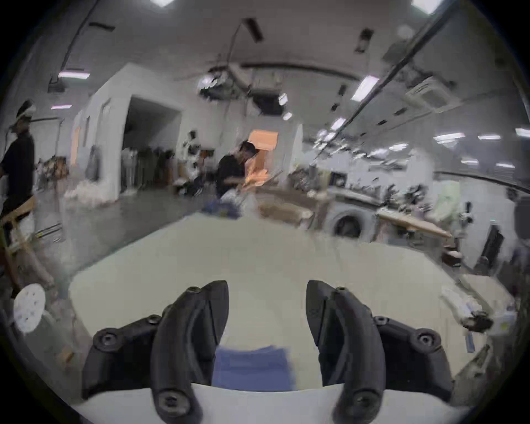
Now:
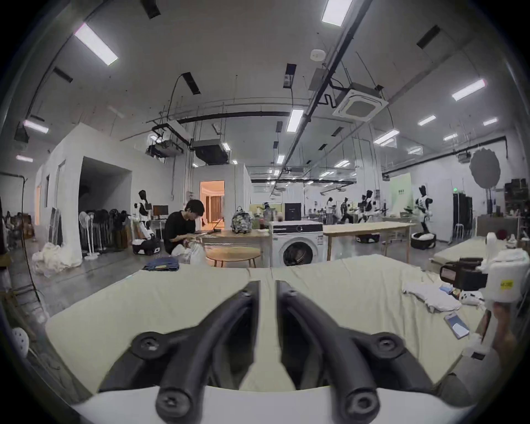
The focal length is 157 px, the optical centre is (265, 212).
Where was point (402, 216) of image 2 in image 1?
[442, 223]
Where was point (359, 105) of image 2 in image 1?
[433, 94]
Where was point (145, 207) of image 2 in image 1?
[194, 148]
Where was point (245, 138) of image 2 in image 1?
[304, 95]
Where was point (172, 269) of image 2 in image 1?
[234, 216]
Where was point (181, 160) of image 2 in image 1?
[235, 106]
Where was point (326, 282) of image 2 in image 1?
[384, 264]
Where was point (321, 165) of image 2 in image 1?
[375, 141]
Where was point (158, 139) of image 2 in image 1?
[212, 83]
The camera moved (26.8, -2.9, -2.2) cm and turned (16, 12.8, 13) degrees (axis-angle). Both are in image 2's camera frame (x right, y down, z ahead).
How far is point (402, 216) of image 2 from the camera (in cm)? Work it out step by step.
In image 1: (442, 223)
Lens distortion: too large to triangulate
Depth by eye: about 366.9 cm
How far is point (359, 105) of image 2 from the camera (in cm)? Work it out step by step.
In image 1: (433, 94)
Lens distortion: too large to triangulate
Depth by eye: about 256.2 cm
